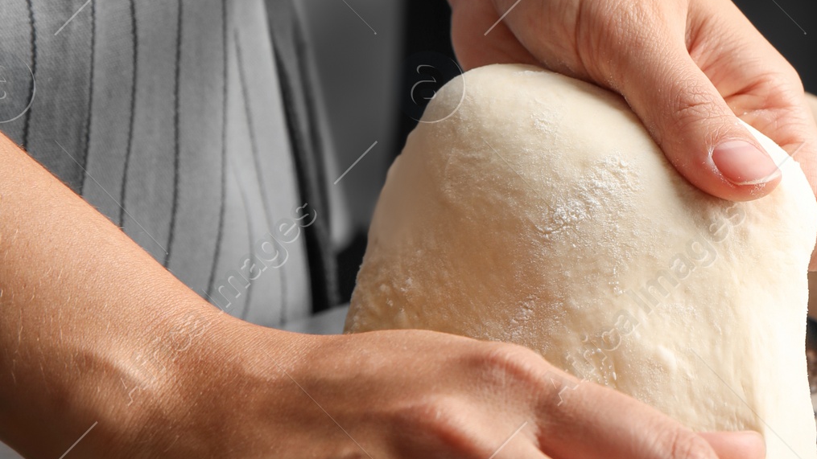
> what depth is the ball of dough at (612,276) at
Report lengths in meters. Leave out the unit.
0.863
